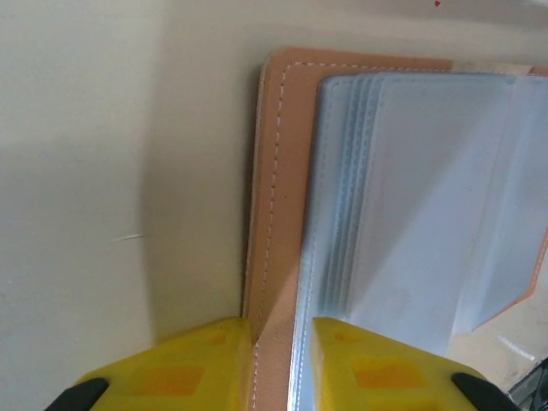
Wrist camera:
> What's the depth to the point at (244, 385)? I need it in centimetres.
Roughly 9 cm.
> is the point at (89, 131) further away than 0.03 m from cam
Yes
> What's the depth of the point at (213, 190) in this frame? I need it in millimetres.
It's roughly 77 mm from the lens.
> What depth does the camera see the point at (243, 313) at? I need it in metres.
Looks like 0.09 m.
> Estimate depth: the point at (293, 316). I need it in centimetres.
Estimated at 9 cm.
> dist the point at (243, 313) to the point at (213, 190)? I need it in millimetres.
~32 mm
